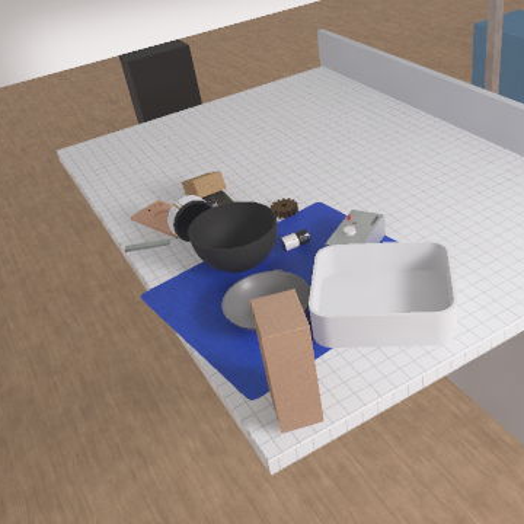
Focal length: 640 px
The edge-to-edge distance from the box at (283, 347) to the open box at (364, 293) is 7.2 cm.
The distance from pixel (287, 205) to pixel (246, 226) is 11.4 cm.
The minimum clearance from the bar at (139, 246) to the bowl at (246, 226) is 9.7 cm.
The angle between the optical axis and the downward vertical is 55 deg.
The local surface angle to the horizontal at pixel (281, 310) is 0 deg.
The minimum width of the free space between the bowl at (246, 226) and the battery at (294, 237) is 1.5 cm.
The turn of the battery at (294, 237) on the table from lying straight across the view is 25 deg.
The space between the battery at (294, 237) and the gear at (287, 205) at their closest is 8.1 cm.
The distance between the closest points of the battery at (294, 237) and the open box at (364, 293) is 10.3 cm.
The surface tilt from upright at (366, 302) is 90 deg.
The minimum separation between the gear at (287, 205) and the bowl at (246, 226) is 7.8 cm.
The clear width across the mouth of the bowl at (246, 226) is 14.9 cm.
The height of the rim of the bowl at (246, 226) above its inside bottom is 7.6 cm.
